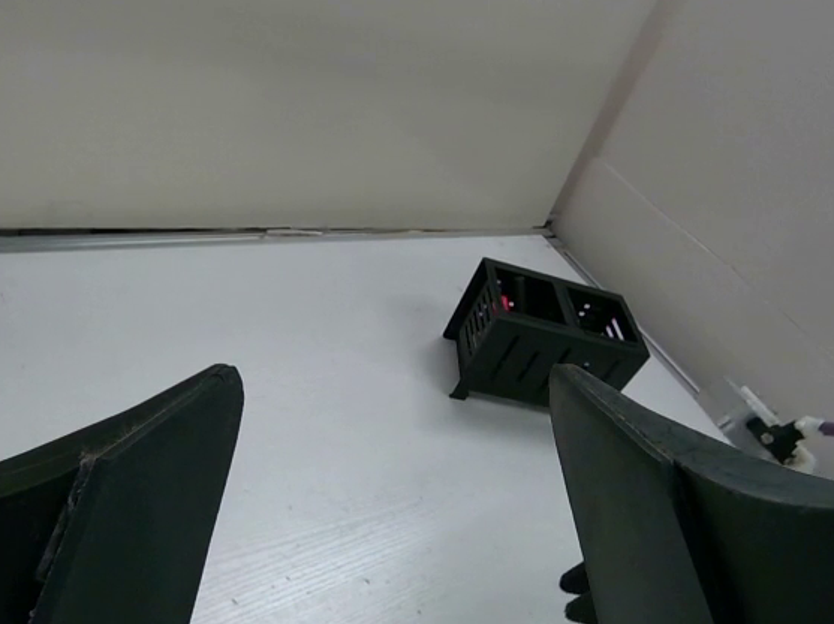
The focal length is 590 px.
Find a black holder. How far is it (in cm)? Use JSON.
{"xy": [523, 322], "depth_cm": 60.1}
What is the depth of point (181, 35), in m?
0.583
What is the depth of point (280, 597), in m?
0.450
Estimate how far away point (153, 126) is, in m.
0.631
